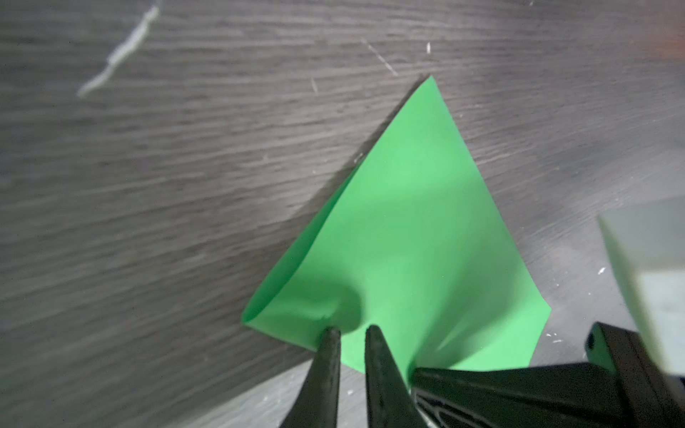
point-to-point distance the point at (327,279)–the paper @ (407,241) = 3.7 centimeters.
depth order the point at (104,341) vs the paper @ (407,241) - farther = The paper @ (407,241).
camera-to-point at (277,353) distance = 8.8 centimeters.
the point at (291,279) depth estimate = 8.2 centimeters.
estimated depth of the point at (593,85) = 13.2 centimeters.
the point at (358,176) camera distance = 8.3 centimeters.
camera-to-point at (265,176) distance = 7.0 centimeters.
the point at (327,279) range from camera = 8.8 centimeters.
